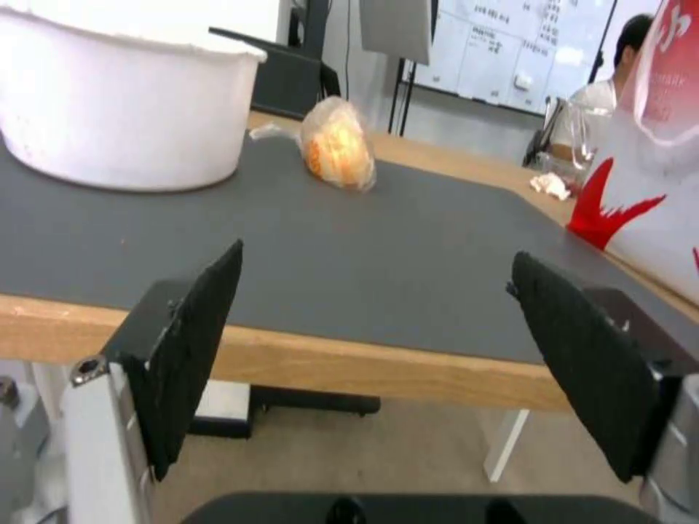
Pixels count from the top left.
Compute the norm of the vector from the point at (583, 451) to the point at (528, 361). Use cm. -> roughly 150.7 centimetres
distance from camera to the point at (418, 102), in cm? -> roughly 303.7 centimetres
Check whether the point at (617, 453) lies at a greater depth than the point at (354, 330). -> no
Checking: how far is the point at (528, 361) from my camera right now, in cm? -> roughly 23.8 centimetres
